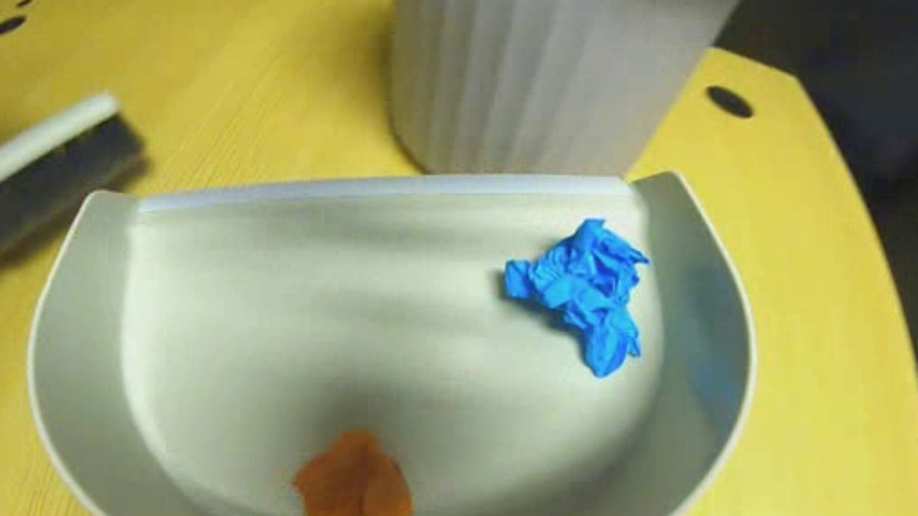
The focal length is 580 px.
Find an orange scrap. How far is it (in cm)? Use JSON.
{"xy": [352, 482], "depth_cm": 17.0}
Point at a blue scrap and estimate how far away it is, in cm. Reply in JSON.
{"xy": [578, 280], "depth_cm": 18.9}
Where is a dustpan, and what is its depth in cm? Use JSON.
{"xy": [273, 316], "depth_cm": 19.9}
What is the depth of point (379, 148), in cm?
38.3
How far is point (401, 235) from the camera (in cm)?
20.3
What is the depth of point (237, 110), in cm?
40.1
